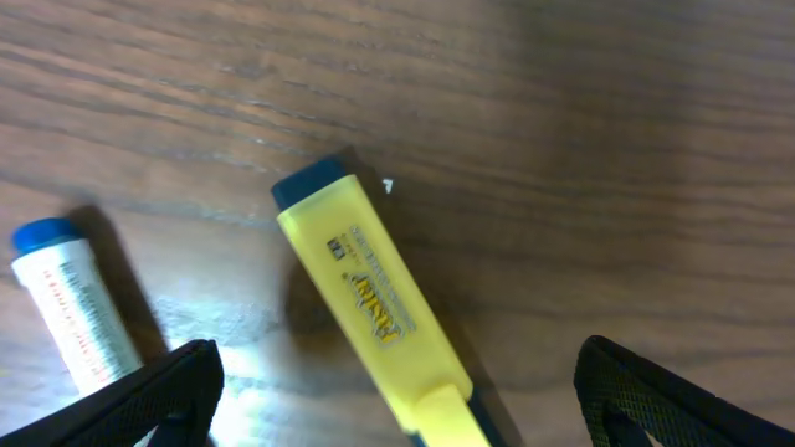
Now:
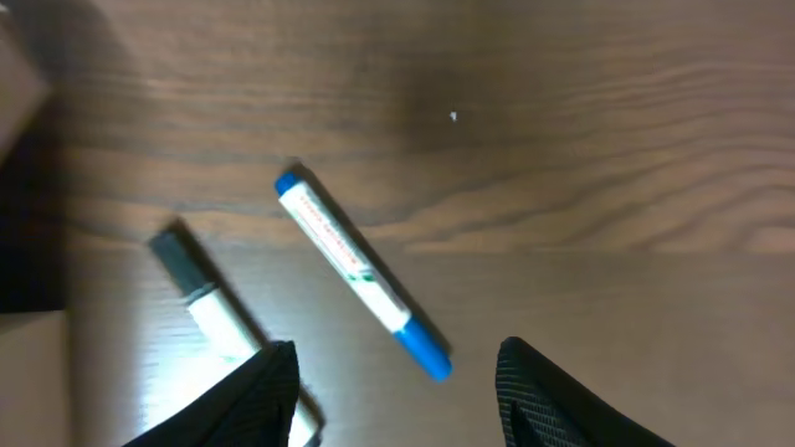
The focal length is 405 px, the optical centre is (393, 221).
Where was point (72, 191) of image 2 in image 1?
out of view
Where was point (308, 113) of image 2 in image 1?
[135, 126]
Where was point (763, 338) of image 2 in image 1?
out of view
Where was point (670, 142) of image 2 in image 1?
[764, 311]
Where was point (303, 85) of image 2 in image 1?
[139, 77]
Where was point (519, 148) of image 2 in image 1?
[492, 265]
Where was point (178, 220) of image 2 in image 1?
out of view
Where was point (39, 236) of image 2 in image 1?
out of view
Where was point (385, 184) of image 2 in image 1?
[238, 275]
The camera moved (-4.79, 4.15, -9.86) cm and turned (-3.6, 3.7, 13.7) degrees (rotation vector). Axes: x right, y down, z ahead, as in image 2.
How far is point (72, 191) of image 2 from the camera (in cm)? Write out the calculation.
Match in image 1: out of view, so can't triangulate
Depth ~ 19.9 cm
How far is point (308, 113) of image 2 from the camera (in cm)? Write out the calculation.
Match in image 1: (135, 126)
Lens distortion: small
With the camera's turn undone = (135, 126) rotated by (3.6, -3.7, -13.7) degrees = (74, 165)
Shift in x = 74 - 308 = -234 px
Pixels from centre = 74 - 393 = -319 px
Depth = (focal length * move right - pixels from centre * move ahead) / shift = (405 * (-4.79) - (-319) * (-9.86)) / (-234) = (-1939.95 - 3145.34) / (-234) = -5085.29 / (-234) = 21.7 cm
